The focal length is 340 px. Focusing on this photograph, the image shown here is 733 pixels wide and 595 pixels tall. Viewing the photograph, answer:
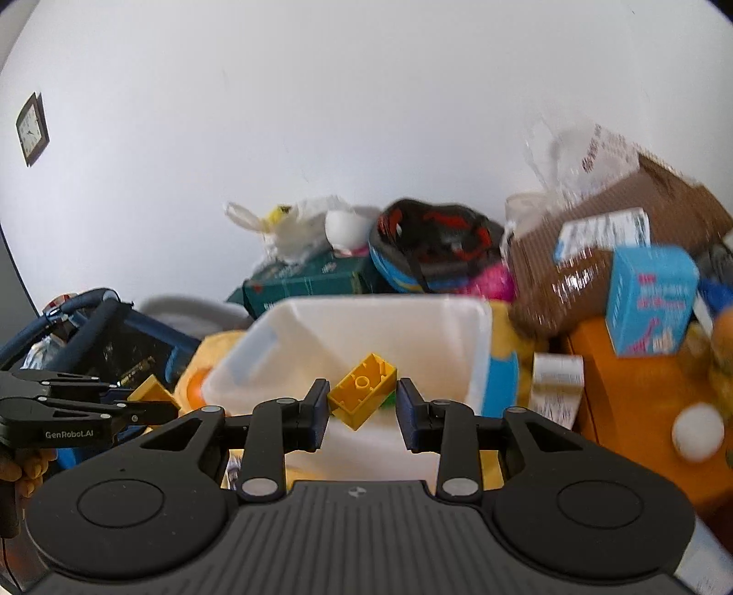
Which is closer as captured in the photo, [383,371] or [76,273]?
[383,371]

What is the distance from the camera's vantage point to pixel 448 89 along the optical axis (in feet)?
1.77

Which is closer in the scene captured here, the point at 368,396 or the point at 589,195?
the point at 368,396

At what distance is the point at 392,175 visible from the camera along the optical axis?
2.202ft

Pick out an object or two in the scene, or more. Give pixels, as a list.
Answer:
- white ball (698, 433)
- white bin (476, 348)

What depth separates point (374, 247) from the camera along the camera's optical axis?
586 millimetres

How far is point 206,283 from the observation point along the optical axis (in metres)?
0.98

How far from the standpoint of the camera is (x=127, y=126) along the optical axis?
734mm

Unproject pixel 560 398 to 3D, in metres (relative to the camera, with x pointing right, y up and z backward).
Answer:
(0.174, -0.081, -0.261)

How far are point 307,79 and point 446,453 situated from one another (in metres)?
0.74

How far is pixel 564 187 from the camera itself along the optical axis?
0.49 m

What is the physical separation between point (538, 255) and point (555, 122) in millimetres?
316

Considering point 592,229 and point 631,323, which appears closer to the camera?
point 631,323

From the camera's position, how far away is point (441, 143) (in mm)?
605

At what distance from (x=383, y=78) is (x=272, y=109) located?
25.7 cm

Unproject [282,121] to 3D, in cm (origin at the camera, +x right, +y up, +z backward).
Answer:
(-18.2, 41.3, -65.9)

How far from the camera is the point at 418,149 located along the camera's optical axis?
2.051ft

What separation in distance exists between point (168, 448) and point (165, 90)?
97.6cm
